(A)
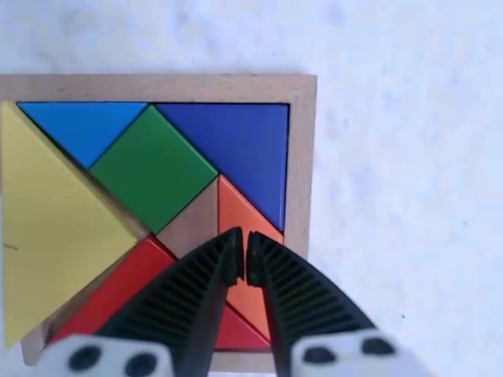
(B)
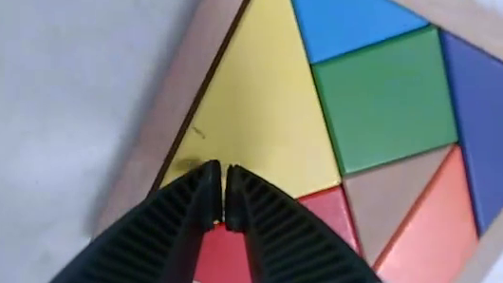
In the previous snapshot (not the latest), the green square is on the left.
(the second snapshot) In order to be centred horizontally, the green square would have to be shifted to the left.
